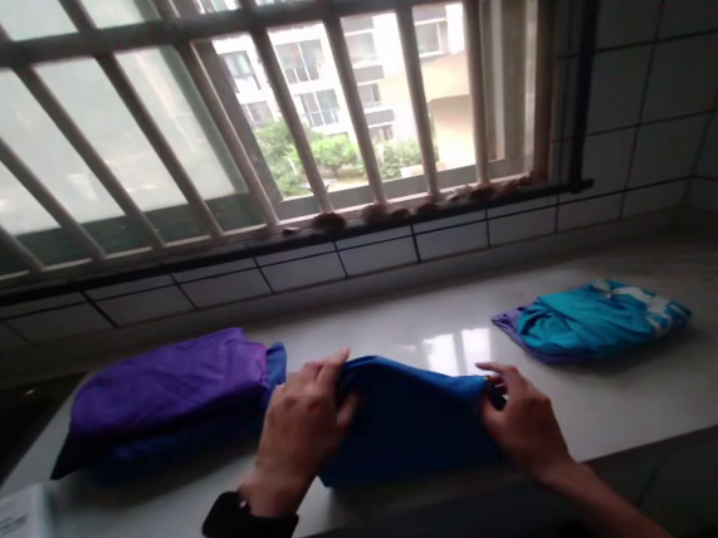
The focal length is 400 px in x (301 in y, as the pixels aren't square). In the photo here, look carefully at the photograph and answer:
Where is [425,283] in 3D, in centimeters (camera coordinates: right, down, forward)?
(13.3, 3.8, 77.5)

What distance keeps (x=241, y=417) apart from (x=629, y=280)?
70.4 centimetres

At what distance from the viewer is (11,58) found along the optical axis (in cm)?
57.7

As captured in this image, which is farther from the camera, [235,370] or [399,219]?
[399,219]

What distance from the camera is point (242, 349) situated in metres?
0.55

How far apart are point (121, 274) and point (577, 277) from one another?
825 mm

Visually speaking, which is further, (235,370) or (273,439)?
(235,370)

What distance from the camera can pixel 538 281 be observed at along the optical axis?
0.72 m

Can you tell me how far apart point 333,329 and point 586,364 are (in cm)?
44.1

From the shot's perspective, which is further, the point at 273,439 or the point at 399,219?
the point at 399,219

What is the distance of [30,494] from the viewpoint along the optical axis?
1.470 ft

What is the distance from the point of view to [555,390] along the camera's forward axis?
18.03 inches

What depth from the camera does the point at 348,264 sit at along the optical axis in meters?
0.78

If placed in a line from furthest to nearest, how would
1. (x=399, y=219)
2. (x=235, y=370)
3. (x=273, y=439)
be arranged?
(x=399, y=219) > (x=235, y=370) > (x=273, y=439)

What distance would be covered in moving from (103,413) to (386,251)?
0.55 m

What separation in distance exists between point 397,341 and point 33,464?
570 mm

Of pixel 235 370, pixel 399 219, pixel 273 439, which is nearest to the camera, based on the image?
pixel 273 439

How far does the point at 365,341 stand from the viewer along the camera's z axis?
2.408 ft

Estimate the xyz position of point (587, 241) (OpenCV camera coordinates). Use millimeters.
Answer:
(474, -76, 800)

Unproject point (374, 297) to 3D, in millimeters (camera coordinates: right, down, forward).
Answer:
(31, 74, 762)

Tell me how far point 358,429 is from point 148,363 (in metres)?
0.33

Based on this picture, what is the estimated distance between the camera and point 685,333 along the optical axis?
0.53 m

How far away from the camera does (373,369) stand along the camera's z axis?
0.37m
